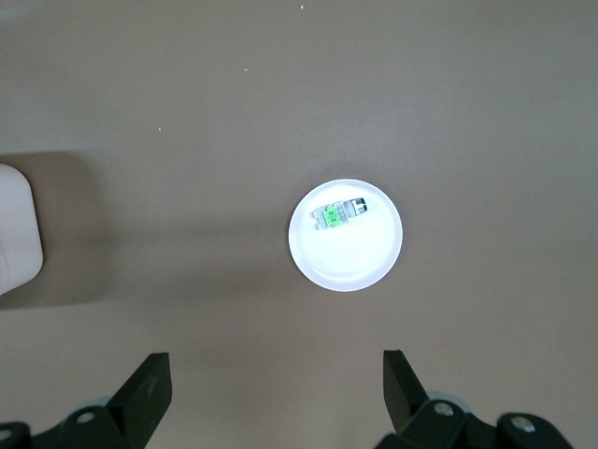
Prompt: what is distance of the pale pink plate at x=360, y=267 to the camera
Use centimeters. Roughly is fine. Number only.
Response: 61

Prompt: Which one's further back, the spot at x=559, y=244 or the spot at x=9, y=200?
Response: spot at x=559, y=244

Prompt: If I'm looking through this camera, how far away is the spot at x=402, y=273, in centimeters? Roughly is fine. Number only.
Response: 61

Prompt: Tell me the distance from the camera to the spot at x=377, y=17. Use centimeters. Roughly is fine. Number only.
Response: 56

Prompt: Find the depth of the spot at x=176, y=332. Use centimeters. Roughly is fine. Number only.
Response: 63

Prompt: Camera-to-spot at x=437, y=263 range, in centimeters? Roughly is fine. Number only.
Response: 61

Prompt: At what distance from the camera does the spot at x=530, y=18 appear, in centimeters? Roughly is fine. Number only.
Response: 56

